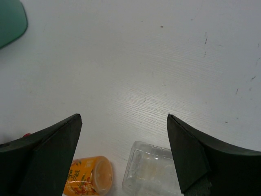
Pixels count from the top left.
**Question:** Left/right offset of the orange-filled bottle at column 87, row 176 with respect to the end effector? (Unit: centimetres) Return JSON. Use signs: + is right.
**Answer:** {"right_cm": -6.1}

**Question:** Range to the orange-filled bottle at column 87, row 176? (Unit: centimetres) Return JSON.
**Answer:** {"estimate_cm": 25.0}

